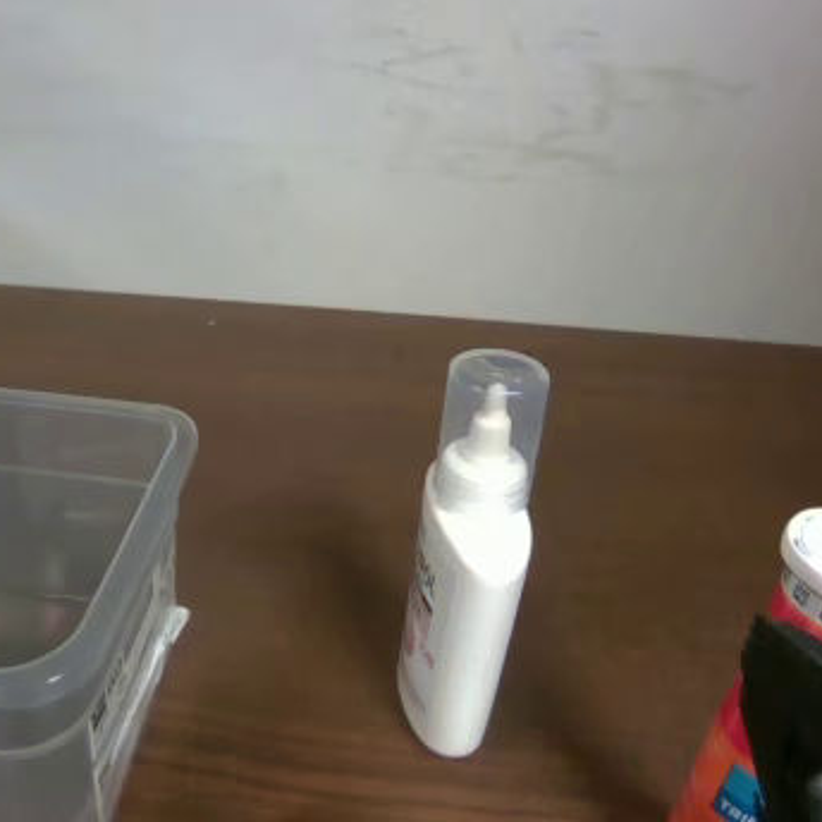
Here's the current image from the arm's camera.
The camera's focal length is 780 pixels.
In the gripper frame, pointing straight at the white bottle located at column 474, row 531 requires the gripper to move down.
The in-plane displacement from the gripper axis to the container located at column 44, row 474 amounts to 10.4 cm to the left and 8.5 cm down.
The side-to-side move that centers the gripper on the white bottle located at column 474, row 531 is 5.0 cm to the right.
